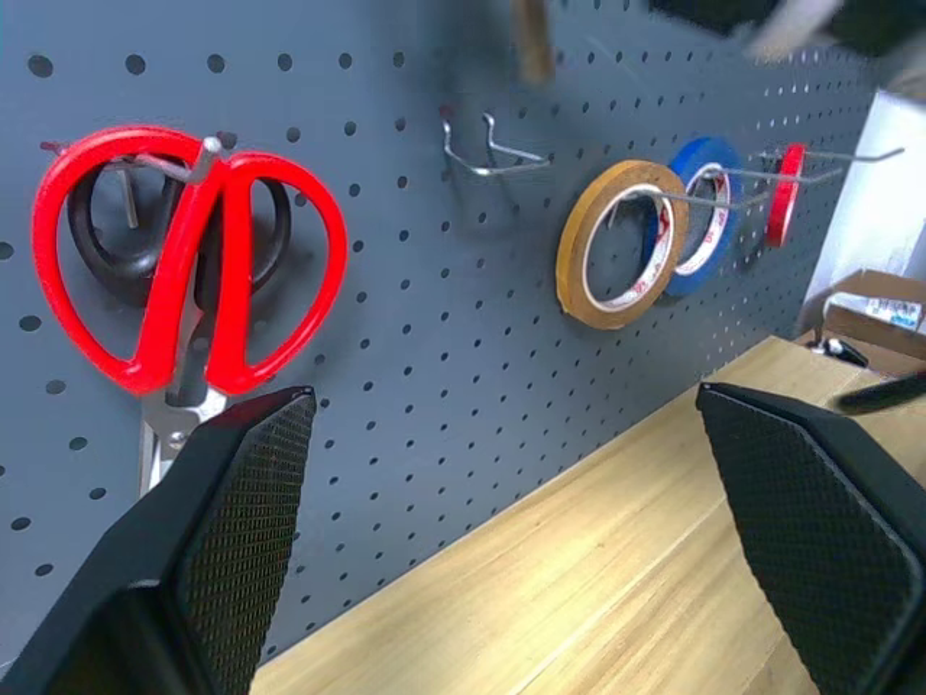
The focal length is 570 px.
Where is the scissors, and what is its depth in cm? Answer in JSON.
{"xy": [204, 223], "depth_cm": 16.3}
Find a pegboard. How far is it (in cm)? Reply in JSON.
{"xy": [465, 391], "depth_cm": 32.2}
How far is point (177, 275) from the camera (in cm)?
16.3
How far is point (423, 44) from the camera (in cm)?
21.9
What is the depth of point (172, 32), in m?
0.168
